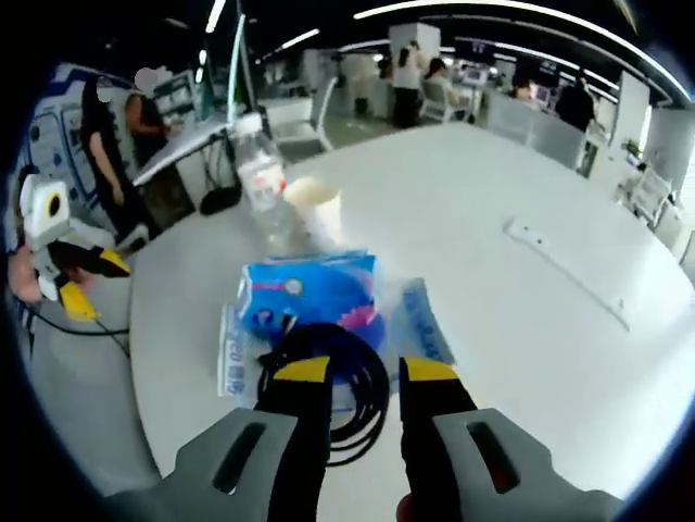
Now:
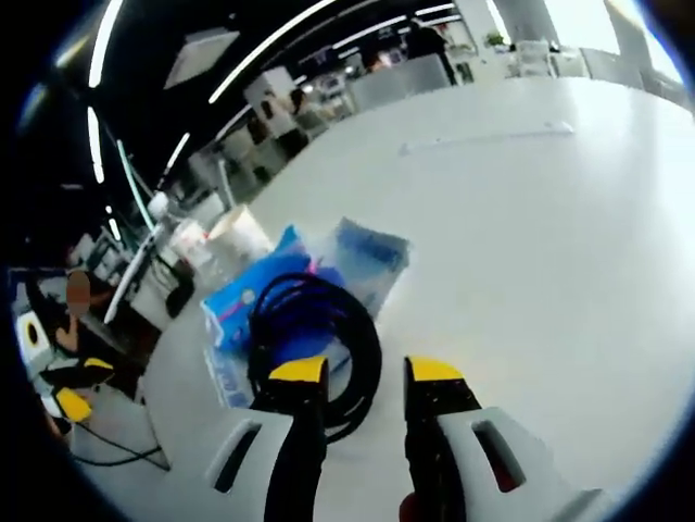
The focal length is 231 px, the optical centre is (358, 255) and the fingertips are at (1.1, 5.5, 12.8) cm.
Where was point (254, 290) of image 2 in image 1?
[302, 285]
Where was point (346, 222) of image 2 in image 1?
[422, 289]
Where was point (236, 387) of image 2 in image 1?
[241, 359]
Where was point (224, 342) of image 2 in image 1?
[248, 313]
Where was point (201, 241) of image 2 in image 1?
[273, 190]
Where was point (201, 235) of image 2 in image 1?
[277, 182]
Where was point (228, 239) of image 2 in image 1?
[301, 214]
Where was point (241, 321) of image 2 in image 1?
[275, 307]
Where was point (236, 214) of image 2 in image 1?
[324, 196]
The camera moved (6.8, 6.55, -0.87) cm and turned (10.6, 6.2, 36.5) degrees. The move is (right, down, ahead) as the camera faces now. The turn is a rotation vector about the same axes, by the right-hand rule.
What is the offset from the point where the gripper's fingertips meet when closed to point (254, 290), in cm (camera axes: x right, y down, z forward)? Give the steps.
Same point in image 1: (302, 285)
Lens distortion: small
With the camera's turn undone = (302, 285) rotated by (-10.6, -6.2, -36.5) degrees = (318, 367)
Shift in y = 367 − 290 = 77 px
Pixels from centre = 367 − 255 = 112 px
Depth = (focal length × move down − pixels from centre × move ahead) / shift = (231 × 6.55 − 112 × (-0.87)) / 77 = (1513.05 − (-97.44)) / 77 = 1610.49 / 77 = 20.9 cm
Right of the camera ≈ -10.2 cm
Down from the camera ≈ 3.5 cm
Offset = (right, down, depth) − fingertips = (-10.2, 3.5, 20.9) − (1.1, 5.5, 12.8) = (-11.3, -2.0, 8.1) cm
Between the fingers? no
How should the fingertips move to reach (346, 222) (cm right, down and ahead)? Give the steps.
Same point in image 1: (422, 289)
Lens distortion: small
With the camera's turn undone = (422, 289) rotated by (-10.6, -6.2, -36.5) degrees = (419, 292)
Shift in x = 419 − 346 = 73 px
Pixels from centre = 419 − 358 = 61 px
Depth = (focal length × move right − pixels from centre × move ahead) / shift = (231 × 6.8 − 61 × (-0.87)) / 73 = (1570.8 − (-53.07)) / 73 = 1623.87 / 73 = 22.2 cm
Right of the camera = (x − centre x) × depth / focal length = (346 − 358) × 22.2 / 231 = -1.2 cm
Down from the camera = (y − centre y) × depth / focal length = (222 − 255) × 22.2 / 231 = -3.2 cm
Offset = (right, down, depth) − fingertips = (-1.2, -3.2, 22.2) − (1.1, 5.5, 12.8) = (-2.3, -8.7, 9.4) cm
Between the fingers? no
